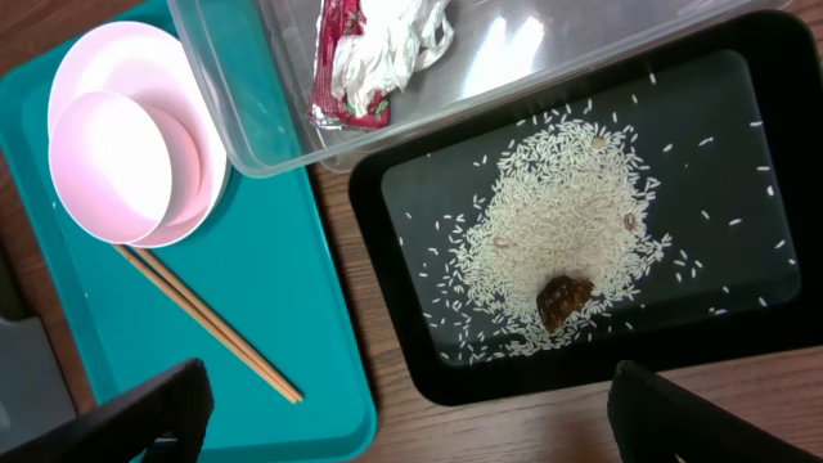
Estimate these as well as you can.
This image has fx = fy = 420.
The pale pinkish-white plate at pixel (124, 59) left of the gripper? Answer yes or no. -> Yes
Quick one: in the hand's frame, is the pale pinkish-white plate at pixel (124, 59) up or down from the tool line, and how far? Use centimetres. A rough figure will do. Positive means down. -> -6
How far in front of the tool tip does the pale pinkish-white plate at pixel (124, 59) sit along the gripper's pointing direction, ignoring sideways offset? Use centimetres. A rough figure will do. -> 31
